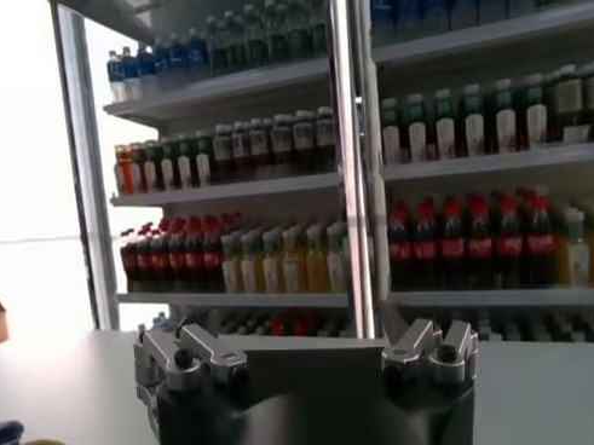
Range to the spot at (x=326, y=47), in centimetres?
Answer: Approx. 122.7 centimetres.
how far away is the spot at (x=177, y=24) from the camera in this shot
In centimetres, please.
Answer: Approx. 165.8 centimetres.
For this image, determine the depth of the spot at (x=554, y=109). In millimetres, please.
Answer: Approx. 1029 millimetres.
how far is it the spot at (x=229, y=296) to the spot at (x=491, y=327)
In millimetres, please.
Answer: Approx. 808 millimetres.
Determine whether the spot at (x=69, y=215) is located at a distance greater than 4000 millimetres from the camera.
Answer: No.
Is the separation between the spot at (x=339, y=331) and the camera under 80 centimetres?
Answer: No.
